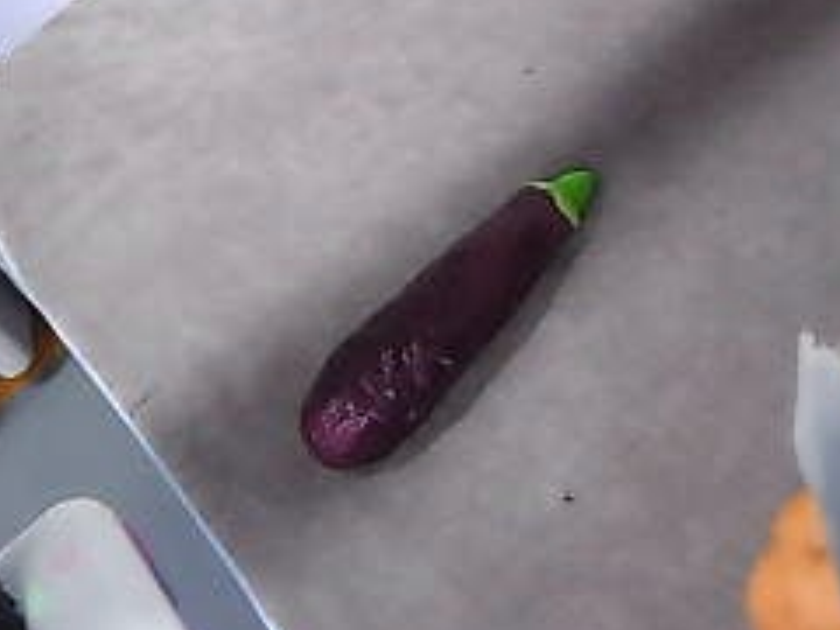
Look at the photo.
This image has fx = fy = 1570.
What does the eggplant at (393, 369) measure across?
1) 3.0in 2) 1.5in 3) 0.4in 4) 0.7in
2
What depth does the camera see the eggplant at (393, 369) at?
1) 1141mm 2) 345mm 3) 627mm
3
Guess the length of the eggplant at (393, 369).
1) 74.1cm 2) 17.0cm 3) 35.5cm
2
